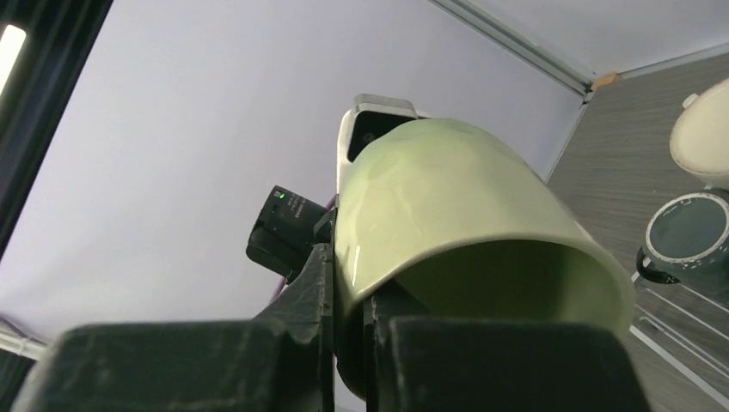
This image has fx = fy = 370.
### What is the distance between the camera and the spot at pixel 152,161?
29.3 inches.

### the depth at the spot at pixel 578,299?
4.6 inches.

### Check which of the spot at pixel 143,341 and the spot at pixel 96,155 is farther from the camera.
The spot at pixel 96,155.

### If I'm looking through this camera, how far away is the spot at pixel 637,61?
26.8 inches.

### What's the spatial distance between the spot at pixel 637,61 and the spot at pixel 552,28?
6.5 inches.

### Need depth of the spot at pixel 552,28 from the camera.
28.2 inches.

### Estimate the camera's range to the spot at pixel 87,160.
28.6 inches.

